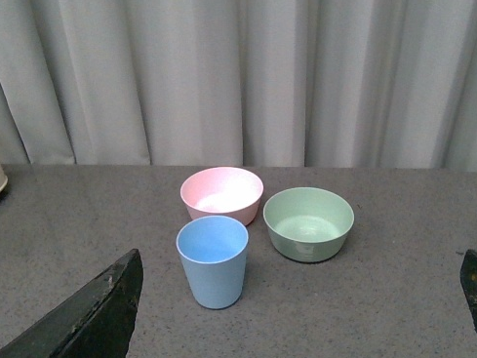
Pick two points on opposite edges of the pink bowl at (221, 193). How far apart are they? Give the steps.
Real span ~ 11.6 cm
Edges: (181, 189), (259, 199)
Apparent span = sqrt((259 - 181)**2 + (199 - 189)**2) = 79 px
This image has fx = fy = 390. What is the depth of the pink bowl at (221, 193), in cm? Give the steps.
Depth = focal length * real span / apparent span = 390 * 11.6 / 79 = 57.3 cm
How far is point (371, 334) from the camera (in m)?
0.404
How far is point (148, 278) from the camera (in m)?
0.473
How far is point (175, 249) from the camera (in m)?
0.518
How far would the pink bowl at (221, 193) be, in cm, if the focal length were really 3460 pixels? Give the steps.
Depth = focal length * real span / apparent span = 3460 * 11.6 / 79 = 508.1 cm
